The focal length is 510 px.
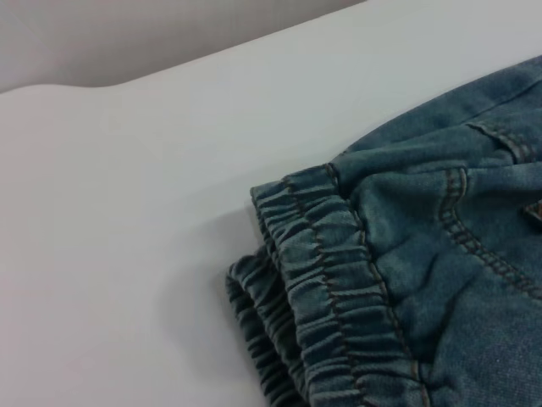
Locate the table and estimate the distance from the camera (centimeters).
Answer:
(127, 212), 27.6 centimeters

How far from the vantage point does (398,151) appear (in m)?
0.25

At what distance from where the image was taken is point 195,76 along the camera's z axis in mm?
332

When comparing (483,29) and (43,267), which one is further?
(483,29)

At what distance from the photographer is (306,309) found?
218 mm

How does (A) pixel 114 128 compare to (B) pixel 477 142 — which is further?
(A) pixel 114 128

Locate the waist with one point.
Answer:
[326, 298]

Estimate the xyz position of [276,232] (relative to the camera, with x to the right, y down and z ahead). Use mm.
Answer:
(5, 13, 245)

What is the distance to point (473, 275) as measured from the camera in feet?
0.76

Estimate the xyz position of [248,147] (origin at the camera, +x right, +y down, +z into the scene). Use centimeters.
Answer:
(-1.0, -3.4, 30.0)

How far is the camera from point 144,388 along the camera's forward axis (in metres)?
0.23

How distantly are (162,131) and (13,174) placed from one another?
0.09m

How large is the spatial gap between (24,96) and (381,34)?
0.768 feet

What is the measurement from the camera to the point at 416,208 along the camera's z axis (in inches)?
9.67

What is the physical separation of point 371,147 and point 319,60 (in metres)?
0.08

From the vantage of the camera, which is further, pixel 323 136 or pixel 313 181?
pixel 323 136

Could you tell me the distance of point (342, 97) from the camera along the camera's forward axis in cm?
32.0

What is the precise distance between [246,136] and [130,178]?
0.231ft

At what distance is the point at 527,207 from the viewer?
253 millimetres
